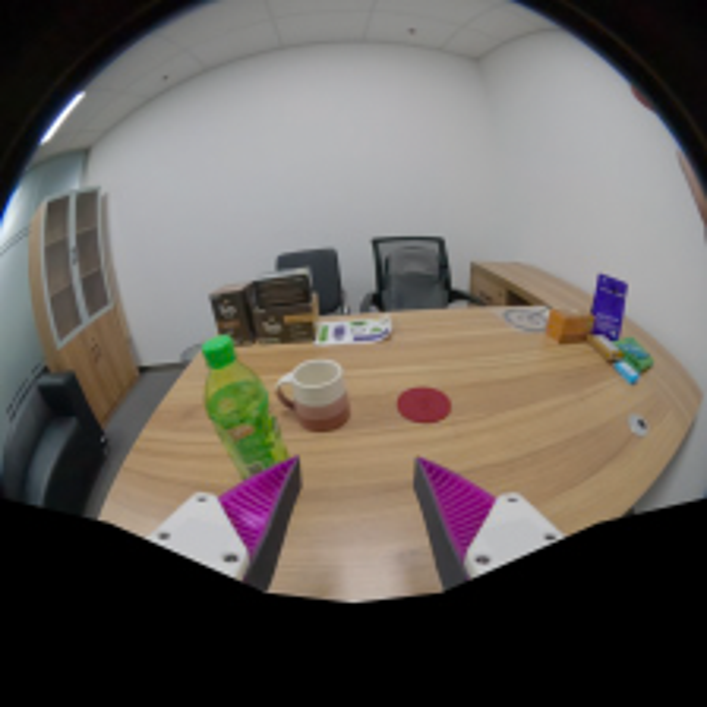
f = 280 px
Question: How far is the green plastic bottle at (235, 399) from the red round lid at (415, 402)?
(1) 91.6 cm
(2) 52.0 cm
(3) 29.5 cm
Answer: 3

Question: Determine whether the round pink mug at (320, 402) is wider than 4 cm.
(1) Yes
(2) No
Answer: 1

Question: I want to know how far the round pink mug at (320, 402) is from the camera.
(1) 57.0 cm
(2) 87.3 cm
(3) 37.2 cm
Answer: 3

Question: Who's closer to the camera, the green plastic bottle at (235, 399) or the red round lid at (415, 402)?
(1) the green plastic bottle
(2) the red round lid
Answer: 1

